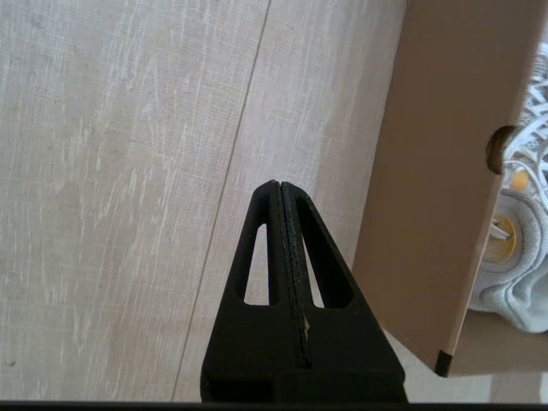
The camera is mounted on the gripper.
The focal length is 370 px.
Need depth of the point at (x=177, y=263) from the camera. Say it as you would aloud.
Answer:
Twenty-eight centimetres.
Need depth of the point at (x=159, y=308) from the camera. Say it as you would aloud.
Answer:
Twenty-nine centimetres.
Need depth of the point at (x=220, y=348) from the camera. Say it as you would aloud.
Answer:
Seven centimetres.
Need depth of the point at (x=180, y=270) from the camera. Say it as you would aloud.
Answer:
Twenty-nine centimetres.
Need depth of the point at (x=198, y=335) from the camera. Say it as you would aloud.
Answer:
Thirty-one centimetres.
